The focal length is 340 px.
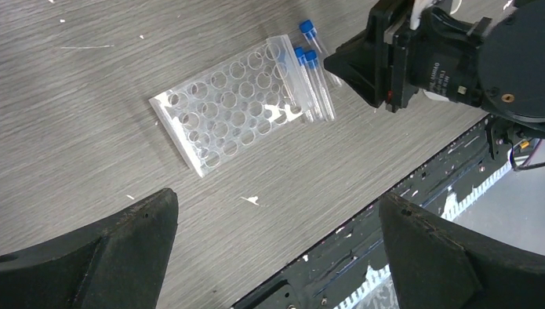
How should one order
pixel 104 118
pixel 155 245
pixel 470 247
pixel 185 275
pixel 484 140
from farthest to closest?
1. pixel 484 140
2. pixel 185 275
3. pixel 104 118
4. pixel 155 245
5. pixel 470 247

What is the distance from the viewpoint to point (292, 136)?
14.63 inches

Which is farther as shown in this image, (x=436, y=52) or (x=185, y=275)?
(x=185, y=275)

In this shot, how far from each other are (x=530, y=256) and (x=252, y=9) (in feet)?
1.002

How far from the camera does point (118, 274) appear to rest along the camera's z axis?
9.7cm

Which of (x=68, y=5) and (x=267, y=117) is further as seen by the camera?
(x=267, y=117)

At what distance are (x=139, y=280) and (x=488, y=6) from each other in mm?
584

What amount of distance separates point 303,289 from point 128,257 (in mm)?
357

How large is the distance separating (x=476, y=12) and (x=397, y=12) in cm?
33.2

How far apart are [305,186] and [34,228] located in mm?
259

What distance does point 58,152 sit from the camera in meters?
0.271

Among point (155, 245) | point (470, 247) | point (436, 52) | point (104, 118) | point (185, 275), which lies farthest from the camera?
point (185, 275)

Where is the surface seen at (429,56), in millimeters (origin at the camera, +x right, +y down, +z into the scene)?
(117, -73, 248)

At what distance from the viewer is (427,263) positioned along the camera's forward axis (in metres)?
0.097

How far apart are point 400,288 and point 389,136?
0.348 metres

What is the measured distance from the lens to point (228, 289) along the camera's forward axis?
0.372 meters

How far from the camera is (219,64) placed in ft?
1.024

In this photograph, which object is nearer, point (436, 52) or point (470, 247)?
point (470, 247)

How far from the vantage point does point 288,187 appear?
38.2 cm

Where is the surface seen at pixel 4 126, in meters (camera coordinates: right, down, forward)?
(-0.196, -0.020, 0.252)

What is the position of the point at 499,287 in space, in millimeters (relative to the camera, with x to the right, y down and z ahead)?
(45, 26, 64)

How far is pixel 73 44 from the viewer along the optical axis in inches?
10.28

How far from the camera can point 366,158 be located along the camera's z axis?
0.431m
